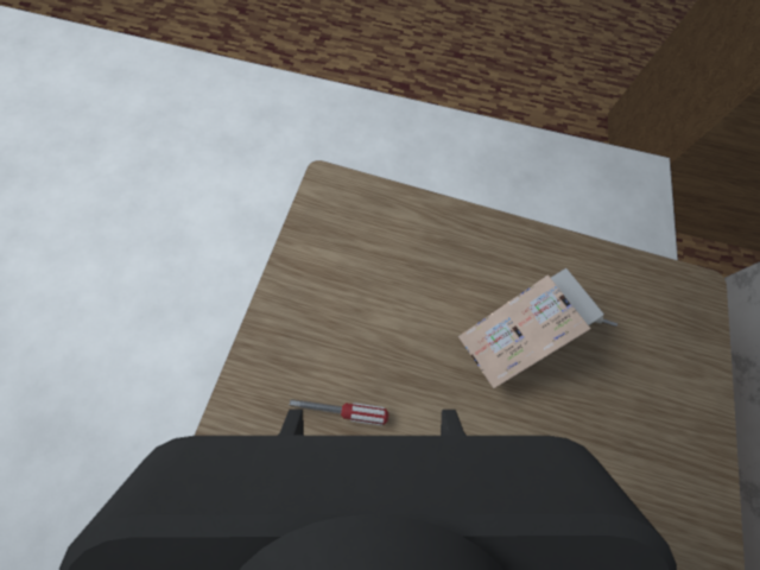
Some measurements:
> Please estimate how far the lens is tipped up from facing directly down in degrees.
22
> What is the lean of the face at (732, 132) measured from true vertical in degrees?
0
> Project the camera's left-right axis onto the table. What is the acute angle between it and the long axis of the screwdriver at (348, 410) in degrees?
8
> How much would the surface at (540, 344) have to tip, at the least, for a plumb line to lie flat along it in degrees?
55
